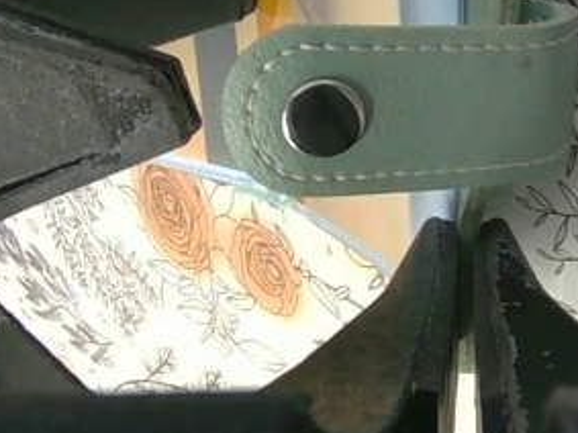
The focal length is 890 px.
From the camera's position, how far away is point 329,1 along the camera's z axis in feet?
0.521

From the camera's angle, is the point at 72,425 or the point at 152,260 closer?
the point at 72,425

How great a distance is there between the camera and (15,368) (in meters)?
0.427

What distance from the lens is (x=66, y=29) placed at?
0.451 ft

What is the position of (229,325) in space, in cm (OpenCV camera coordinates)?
(-1.5, 3.0, 26.0)

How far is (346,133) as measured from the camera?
0.108 meters

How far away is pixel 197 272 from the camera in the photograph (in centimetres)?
26.5

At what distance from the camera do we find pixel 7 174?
146 mm

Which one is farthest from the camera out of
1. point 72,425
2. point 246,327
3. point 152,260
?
point 152,260

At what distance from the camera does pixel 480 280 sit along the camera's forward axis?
0.114m

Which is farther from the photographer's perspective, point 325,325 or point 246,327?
point 246,327

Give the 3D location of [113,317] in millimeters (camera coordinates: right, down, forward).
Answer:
(-57, 33, 323)

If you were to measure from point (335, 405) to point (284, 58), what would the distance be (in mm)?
45

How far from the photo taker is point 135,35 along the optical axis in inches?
7.50

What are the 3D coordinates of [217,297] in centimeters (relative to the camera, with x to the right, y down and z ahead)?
(-1.9, 2.2, 25.9)

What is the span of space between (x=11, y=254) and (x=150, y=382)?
97mm

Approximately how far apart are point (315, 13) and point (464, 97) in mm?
62

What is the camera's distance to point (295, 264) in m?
0.223

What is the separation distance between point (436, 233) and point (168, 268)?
6.12 inches

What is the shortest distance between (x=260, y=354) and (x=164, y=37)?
0.100m

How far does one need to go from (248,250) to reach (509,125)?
134 millimetres

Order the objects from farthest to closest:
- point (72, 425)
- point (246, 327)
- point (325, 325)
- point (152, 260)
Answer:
point (152, 260)
point (246, 327)
point (325, 325)
point (72, 425)
